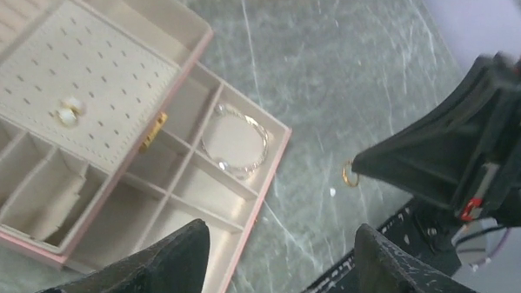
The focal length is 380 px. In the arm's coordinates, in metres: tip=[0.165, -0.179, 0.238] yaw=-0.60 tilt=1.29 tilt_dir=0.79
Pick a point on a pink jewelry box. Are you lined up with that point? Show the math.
Pink jewelry box: at (44, 182)
Going straight down, the gripper lands at: (149, 273)
Error right in the image ≈ -0.089 m
Error up in the image ≈ 0.047 m
Image right, in the arm's axes = (cos(yaw), sin(yaw)) = (cos(-0.60), sin(-0.60)) = (0.825, -0.565)
Image up, in the arm's axes = (-sin(yaw), cos(yaw)) = (0.565, 0.825)
Move = error right × image right + error up × image up = -0.089 × (0.825, -0.565) + 0.047 × (0.565, 0.825) = (-0.047, 0.089) m
Target = tip + move = (0.165, -0.179) + (-0.047, 0.089) = (0.118, -0.090) m
Distance to move = √((-0.047)² + 0.089²) = 0.101 m
Lined up (within 0.02 m)? 0.101 ≥ 0.02, so no
